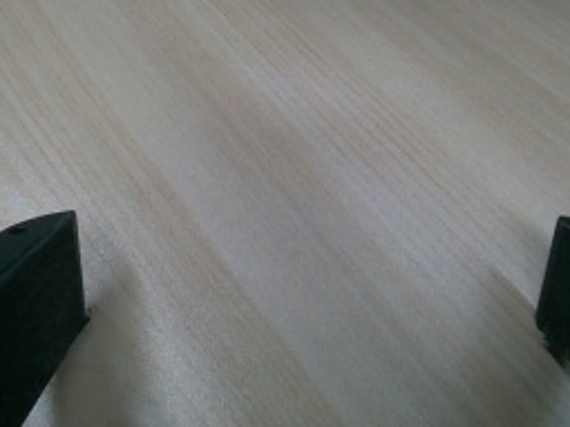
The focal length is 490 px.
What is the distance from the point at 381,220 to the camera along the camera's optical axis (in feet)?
0.353

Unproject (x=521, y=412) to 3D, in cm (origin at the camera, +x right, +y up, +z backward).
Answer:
(4.3, -3.6, -9.2)

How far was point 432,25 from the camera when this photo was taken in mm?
134

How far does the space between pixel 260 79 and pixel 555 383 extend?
9.2 centimetres

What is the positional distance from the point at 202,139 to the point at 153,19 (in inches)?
1.72

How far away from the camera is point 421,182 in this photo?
4.42 inches

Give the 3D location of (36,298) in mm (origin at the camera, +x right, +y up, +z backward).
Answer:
(-36, -12, -70)

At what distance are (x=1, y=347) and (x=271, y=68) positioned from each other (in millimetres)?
91

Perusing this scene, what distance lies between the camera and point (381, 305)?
0.099 m

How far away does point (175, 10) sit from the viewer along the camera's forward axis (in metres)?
0.133

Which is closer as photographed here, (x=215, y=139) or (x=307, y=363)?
(x=307, y=363)

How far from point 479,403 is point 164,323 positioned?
0.061m

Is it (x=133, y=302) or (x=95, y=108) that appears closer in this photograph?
(x=133, y=302)

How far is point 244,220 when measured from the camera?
0.106m

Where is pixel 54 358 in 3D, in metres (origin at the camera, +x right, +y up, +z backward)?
(-0.038, -0.024, -0.078)

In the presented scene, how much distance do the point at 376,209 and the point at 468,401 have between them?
41 mm

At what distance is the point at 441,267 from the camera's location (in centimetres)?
10.4

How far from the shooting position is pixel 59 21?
130 millimetres

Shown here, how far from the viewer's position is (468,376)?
0.309 feet

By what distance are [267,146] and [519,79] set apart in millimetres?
68

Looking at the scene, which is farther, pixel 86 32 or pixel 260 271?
pixel 86 32
